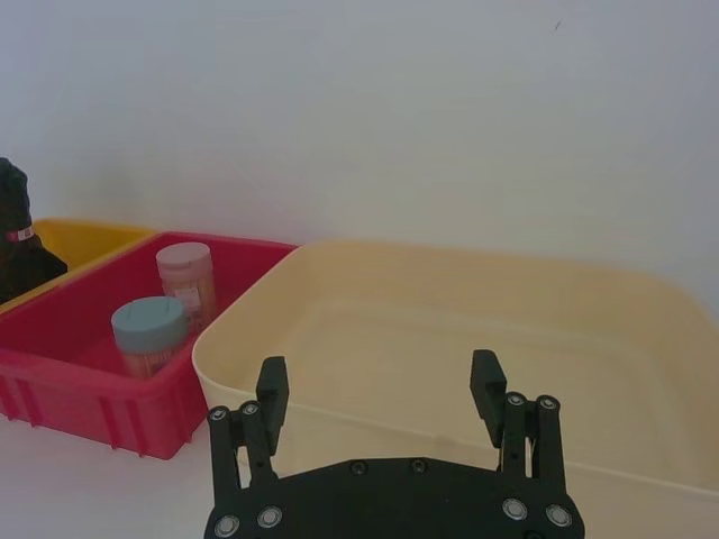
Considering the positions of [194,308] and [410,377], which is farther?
[194,308]

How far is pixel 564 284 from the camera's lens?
0.419 meters

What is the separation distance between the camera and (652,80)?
333 millimetres

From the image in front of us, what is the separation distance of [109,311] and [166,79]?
0.248 m

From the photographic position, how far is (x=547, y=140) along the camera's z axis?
372 mm

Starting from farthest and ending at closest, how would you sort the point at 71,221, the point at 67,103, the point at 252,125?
the point at 71,221
the point at 67,103
the point at 252,125

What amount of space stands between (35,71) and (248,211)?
28.9 centimetres

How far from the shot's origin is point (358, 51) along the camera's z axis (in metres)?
0.392

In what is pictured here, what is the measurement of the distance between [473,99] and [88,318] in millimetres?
405

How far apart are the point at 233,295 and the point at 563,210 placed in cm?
35.2

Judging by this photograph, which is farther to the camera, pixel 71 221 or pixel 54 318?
pixel 71 221

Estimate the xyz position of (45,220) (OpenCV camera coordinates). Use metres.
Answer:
(-0.398, -0.062, 0.551)

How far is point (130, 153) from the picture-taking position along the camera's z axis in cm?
51.1

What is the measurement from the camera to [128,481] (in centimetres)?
29.0

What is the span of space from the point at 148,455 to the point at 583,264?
0.393 meters

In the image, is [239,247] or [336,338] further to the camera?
[239,247]

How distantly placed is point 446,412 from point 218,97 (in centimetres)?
37.7

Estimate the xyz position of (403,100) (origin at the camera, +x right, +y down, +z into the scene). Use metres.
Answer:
(0.038, -0.153, 0.398)

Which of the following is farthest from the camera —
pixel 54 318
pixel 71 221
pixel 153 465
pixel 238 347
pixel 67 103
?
pixel 71 221

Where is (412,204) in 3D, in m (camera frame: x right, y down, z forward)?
(0.051, -0.065, 0.442)

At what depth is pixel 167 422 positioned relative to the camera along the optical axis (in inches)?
11.44

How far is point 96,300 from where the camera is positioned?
1.379ft

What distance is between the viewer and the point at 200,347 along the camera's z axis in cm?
29.7
